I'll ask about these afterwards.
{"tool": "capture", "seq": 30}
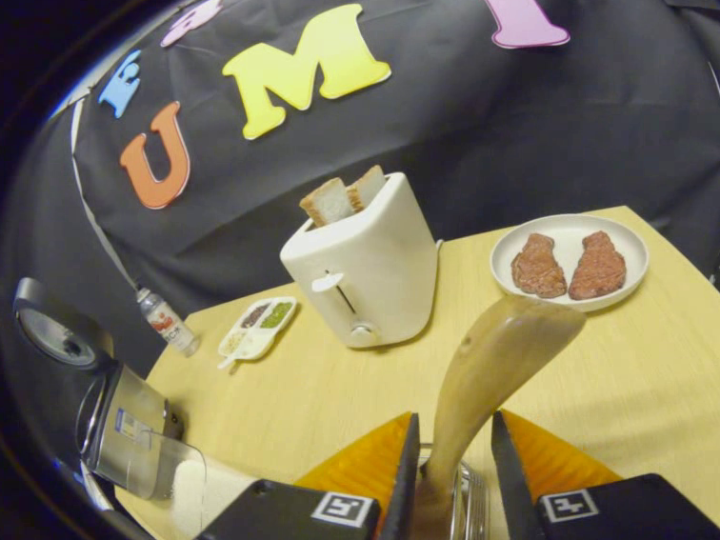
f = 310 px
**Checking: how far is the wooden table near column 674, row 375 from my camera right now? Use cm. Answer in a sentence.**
The wooden table near column 674, row 375 sits 14.1 centimetres from the camera.

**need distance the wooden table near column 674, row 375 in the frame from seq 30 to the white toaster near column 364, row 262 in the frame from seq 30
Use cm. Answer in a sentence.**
The 3D distance between the wooden table near column 674, row 375 in the frame from seq 30 and the white toaster near column 364, row 262 in the frame from seq 30 comes to 31.7 centimetres.

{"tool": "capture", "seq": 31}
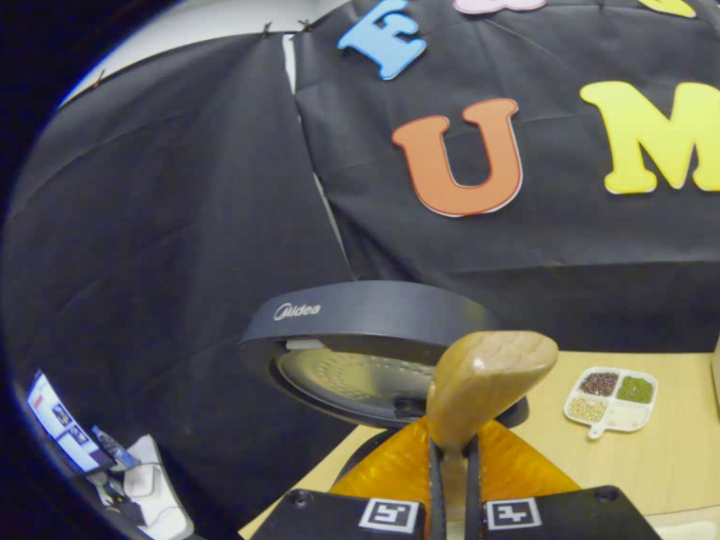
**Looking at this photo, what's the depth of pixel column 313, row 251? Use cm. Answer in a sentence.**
Along the camera's viewing axis, pixel column 313, row 251 is 86.1 centimetres out.

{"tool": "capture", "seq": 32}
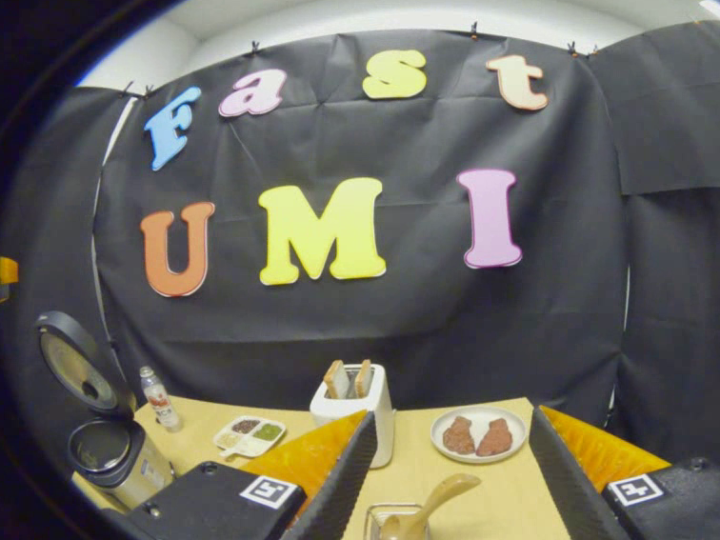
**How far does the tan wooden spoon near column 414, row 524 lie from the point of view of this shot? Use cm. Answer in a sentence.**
The camera sees the tan wooden spoon near column 414, row 524 at a depth of 23.5 centimetres.

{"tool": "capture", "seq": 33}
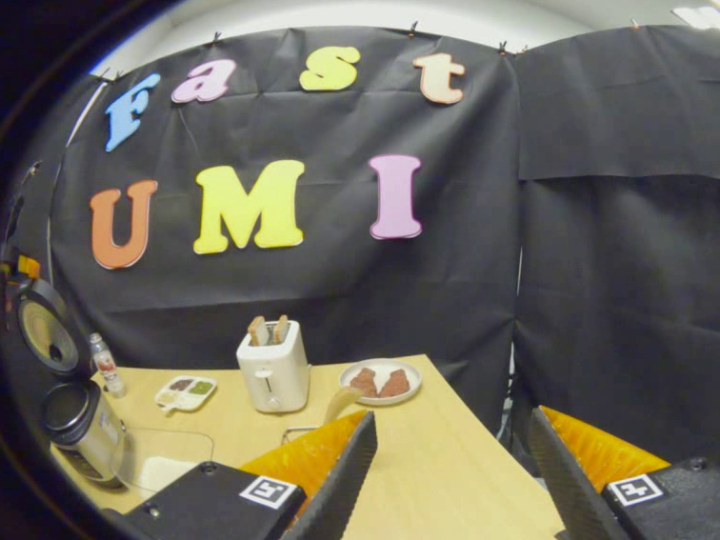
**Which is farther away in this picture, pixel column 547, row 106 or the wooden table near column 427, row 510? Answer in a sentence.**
Of pixel column 547, row 106 and the wooden table near column 427, row 510, the camera is farther from pixel column 547, row 106.

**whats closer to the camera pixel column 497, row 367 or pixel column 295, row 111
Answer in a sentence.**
From the camera's viewpoint, the closer of pixel column 497, row 367 and pixel column 295, row 111 is pixel column 295, row 111.

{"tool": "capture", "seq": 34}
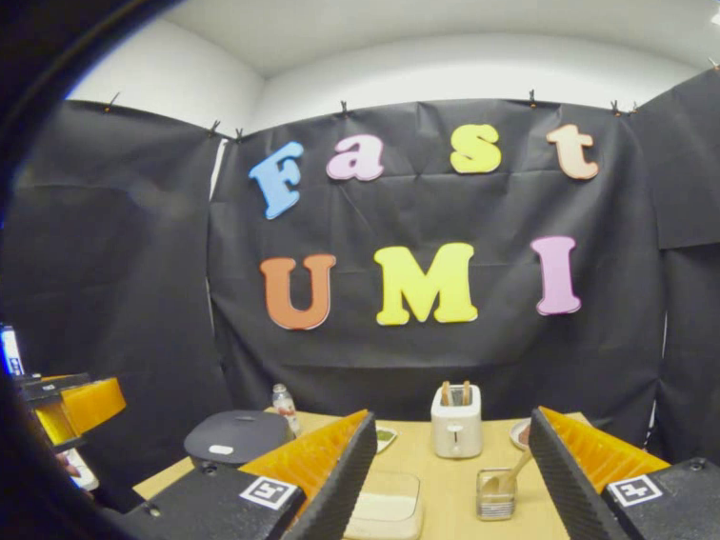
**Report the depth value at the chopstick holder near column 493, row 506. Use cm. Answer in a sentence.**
The chopstick holder near column 493, row 506 has a depth from the camera of 35.3 centimetres.

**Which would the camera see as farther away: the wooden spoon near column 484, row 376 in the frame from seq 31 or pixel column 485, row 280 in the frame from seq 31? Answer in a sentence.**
Measured from the camera, the farther of the wooden spoon near column 484, row 376 in the frame from seq 31 and pixel column 485, row 280 in the frame from seq 31 is pixel column 485, row 280 in the frame from seq 31.

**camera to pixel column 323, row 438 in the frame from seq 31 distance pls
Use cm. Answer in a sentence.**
From where the picture was taken, pixel column 323, row 438 in the frame from seq 31 is about 103.4 centimetres away.

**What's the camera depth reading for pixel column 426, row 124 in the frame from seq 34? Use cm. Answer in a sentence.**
Pixel column 426, row 124 in the frame from seq 34 has a depth from the camera of 118.2 centimetres.

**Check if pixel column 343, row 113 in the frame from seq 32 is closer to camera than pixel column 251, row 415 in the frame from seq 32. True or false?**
False.

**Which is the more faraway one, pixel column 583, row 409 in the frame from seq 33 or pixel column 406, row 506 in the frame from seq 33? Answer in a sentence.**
Depth comparison of pixel column 583, row 409 in the frame from seq 33 and pixel column 406, row 506 in the frame from seq 33: the farther is pixel column 583, row 409 in the frame from seq 33.

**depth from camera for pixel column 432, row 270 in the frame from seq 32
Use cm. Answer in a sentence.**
Seen from the camera, pixel column 432, row 270 in the frame from seq 32 lies at a depth of 82.6 centimetres.

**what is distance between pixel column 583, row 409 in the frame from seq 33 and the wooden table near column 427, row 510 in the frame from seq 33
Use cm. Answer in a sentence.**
The distance separating pixel column 583, row 409 in the frame from seq 33 and the wooden table near column 427, row 510 in the frame from seq 33 is roughly 75.8 centimetres.

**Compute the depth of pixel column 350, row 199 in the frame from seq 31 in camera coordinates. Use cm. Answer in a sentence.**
Pixel column 350, row 199 in the frame from seq 31 sits 79.0 centimetres from the camera.

